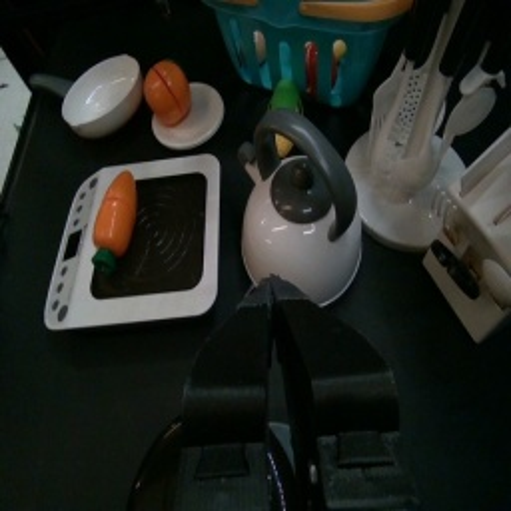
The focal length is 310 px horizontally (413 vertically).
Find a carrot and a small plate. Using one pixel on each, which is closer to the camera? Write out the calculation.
Carrot: at (116, 212), depth ≈ 30.9 cm
Small plate: at (206, 120), depth ≈ 41.2 cm
Depths: 30.9 < 41.2
Answer: carrot
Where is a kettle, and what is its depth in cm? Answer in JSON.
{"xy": [302, 210], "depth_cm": 26.6}
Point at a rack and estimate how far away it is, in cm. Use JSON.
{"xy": [410, 140], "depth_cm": 28.0}
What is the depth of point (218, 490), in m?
0.07
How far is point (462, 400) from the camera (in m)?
0.24
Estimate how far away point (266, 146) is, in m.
0.27
